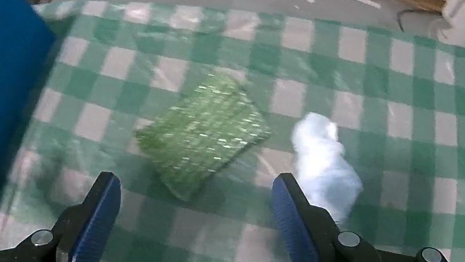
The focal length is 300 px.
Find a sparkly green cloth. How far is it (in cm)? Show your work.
Position in the image: (199, 133)
Endpoints: (156, 170), (248, 99)
Size in the image = sqrt((248 - 156)^2 + (170 - 99)^2) = 116 px
Actual size: about 10.4 cm
Depth = focal length * actual size / size in the image = 300 * 10.4 / 116 = 26.9 cm
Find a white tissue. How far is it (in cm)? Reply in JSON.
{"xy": [331, 184], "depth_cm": 19.8}
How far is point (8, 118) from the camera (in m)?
0.29
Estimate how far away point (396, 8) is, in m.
0.74
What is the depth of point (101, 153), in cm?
27.4
